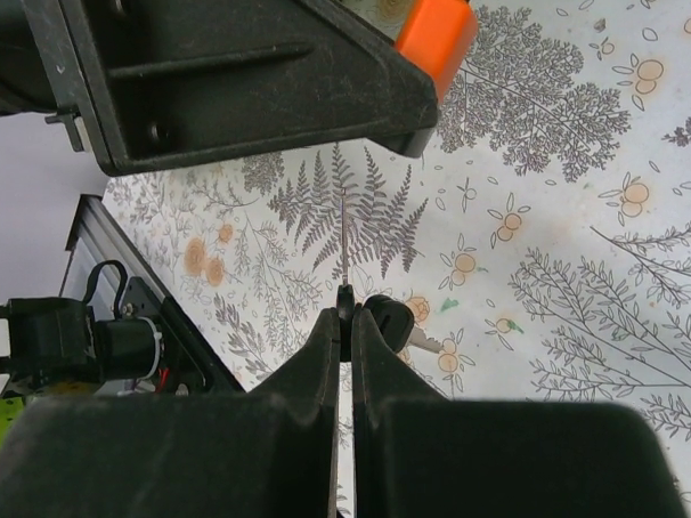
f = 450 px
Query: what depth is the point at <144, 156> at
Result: I'd say 115 millimetres.
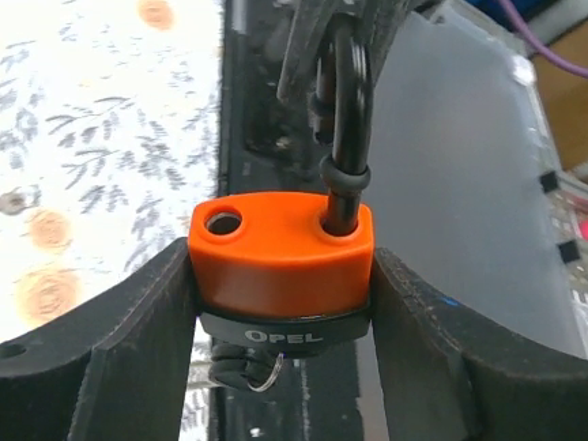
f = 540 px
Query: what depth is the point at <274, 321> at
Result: I'd say 134 millimetres.
